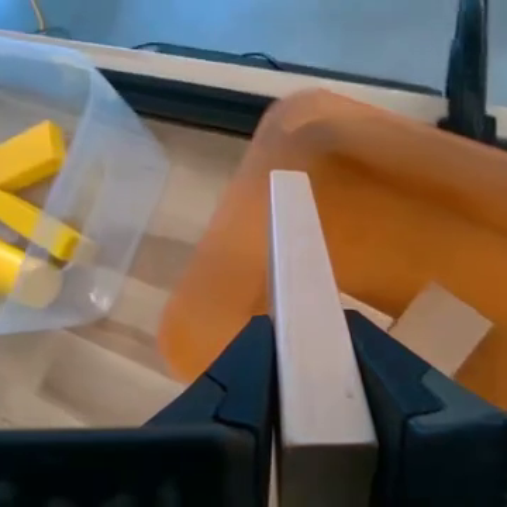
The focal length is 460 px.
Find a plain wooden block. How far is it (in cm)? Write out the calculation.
Location: (440, 328)
Endpoints: (410, 305), (472, 351)
Size in pixels = sqrt((472 - 410)^2 + (351 - 305)^2) = 77 px
Physical size: about 3.1 cm
Distance = focal length * physical size / size in pixels = 460 * 3.1 / 77 = 18.5 cm
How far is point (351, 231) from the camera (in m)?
0.237
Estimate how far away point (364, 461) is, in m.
0.067
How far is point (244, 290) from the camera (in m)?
0.249
